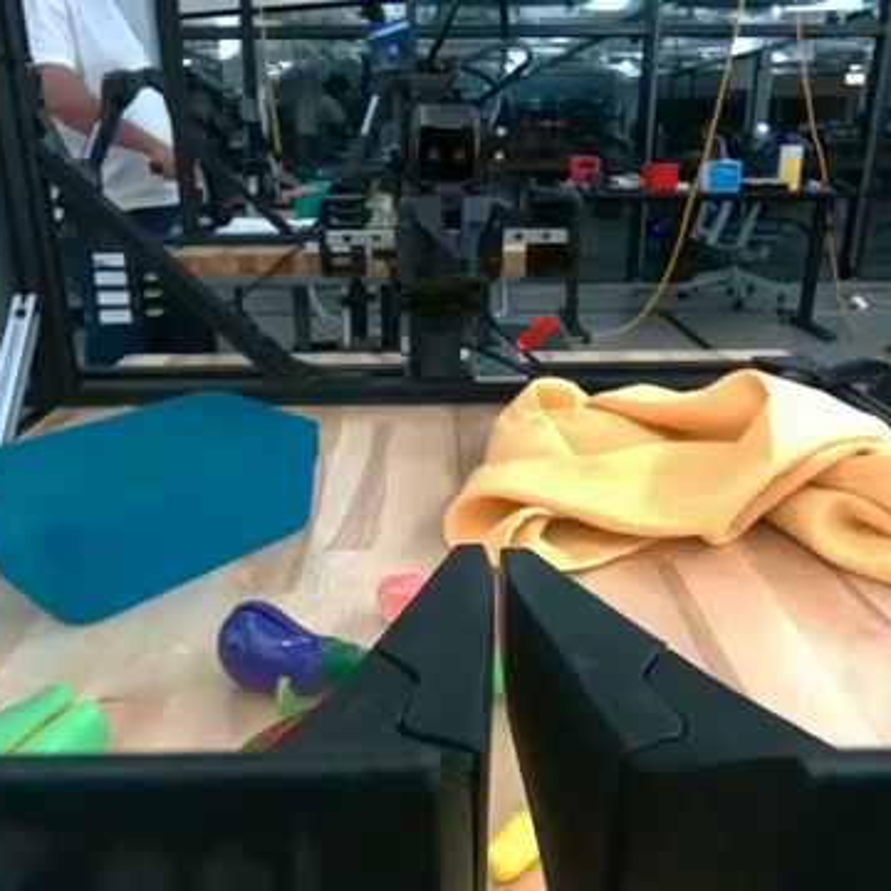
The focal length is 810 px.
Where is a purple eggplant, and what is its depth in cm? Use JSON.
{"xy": [268, 647], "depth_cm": 35.9}
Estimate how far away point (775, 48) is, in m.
4.086
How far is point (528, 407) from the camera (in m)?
0.628
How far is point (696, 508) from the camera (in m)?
0.481
